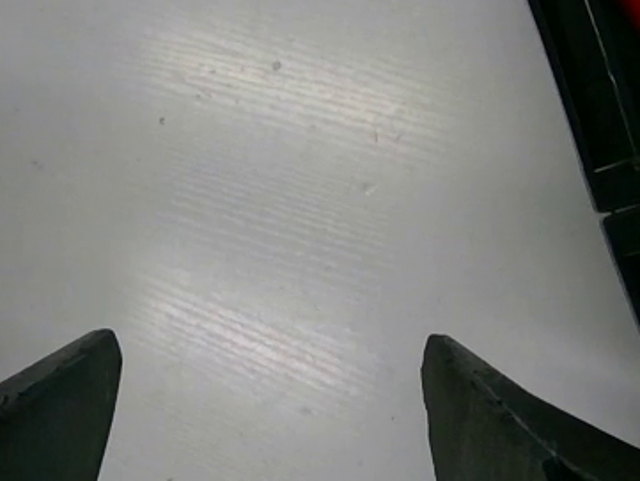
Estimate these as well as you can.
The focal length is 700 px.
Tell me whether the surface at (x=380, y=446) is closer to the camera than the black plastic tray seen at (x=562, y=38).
No.

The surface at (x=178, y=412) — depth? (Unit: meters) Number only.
0.338

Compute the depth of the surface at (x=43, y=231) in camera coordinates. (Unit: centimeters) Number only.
35.9

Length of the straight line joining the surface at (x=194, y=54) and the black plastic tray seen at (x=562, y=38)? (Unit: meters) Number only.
0.167

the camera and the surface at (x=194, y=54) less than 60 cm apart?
Yes.

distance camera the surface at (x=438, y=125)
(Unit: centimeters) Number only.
30.0

